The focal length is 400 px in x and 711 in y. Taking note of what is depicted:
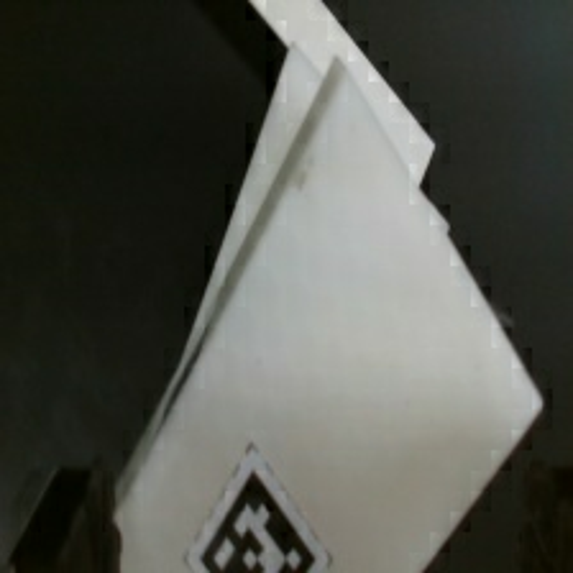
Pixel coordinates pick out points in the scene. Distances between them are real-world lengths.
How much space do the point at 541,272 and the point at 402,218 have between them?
0.237m

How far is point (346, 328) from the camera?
0.083 meters

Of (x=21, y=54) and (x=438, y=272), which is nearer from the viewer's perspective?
(x=438, y=272)

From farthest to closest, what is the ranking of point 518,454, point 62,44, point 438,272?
point 518,454, point 62,44, point 438,272

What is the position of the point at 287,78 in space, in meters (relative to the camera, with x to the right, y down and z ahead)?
(-0.001, -0.033, 0.115)

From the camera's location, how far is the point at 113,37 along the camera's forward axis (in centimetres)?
24.1

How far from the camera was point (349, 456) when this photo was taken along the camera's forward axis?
8.8 centimetres

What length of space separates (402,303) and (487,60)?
0.206 m

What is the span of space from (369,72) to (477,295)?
169mm

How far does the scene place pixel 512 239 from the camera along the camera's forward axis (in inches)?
10.36

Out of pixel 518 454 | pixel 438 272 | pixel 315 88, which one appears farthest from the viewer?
pixel 518 454

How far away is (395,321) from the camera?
8.2 cm

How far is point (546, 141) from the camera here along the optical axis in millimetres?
254

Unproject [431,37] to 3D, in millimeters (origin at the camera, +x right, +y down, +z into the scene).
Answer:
(84, -83, 244)

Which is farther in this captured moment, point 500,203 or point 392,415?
point 500,203

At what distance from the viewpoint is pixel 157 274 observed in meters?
0.264

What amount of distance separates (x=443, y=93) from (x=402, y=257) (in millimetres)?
194

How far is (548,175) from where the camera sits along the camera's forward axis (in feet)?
0.843

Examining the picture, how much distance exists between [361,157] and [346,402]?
0.030 meters

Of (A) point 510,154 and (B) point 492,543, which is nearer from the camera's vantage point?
(A) point 510,154

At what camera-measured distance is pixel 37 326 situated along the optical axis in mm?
269

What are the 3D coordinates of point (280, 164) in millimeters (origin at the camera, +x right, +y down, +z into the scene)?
(-3, -19, 117)

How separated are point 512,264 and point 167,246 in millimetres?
225
